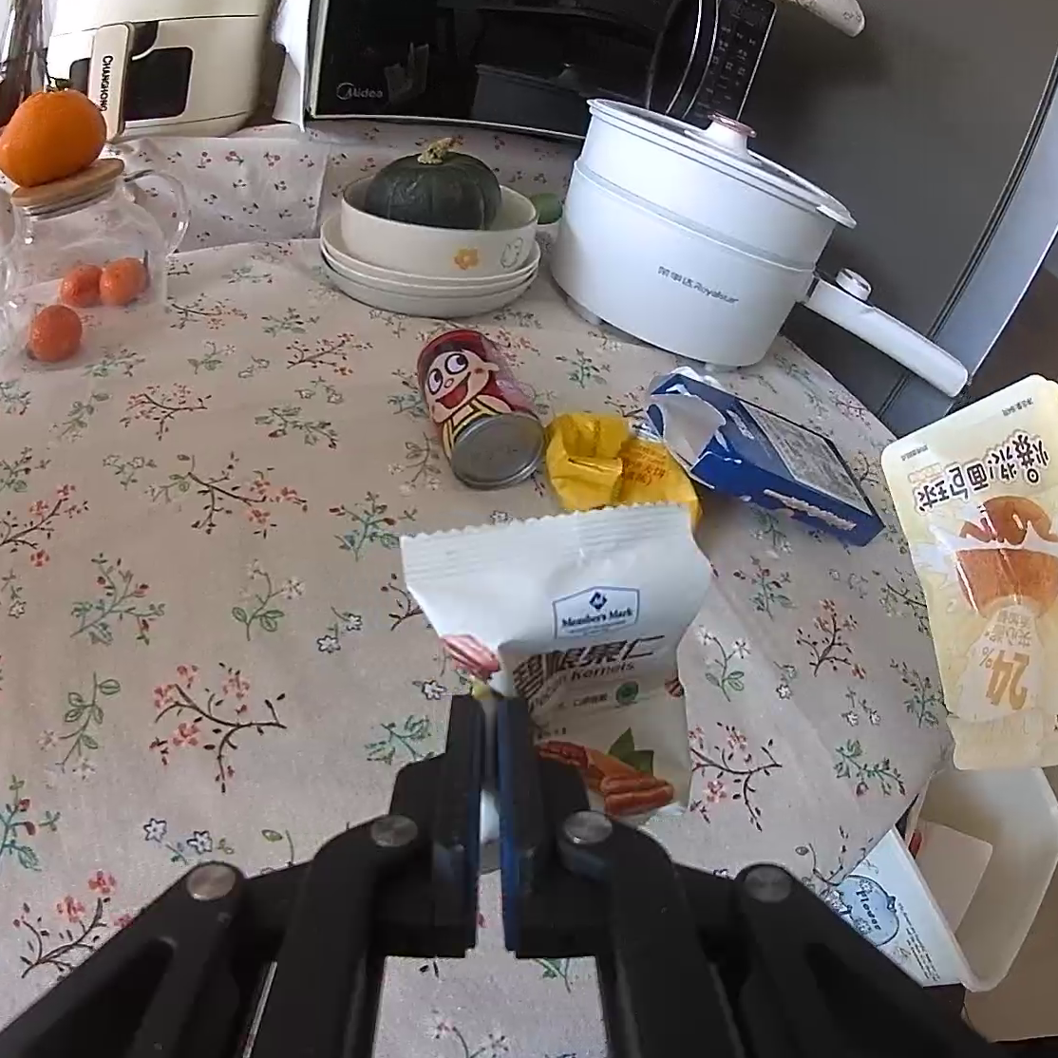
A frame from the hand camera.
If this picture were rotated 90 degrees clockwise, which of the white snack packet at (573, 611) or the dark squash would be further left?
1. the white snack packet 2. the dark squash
1. the white snack packet
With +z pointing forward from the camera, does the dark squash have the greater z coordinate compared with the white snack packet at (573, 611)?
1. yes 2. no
1. yes
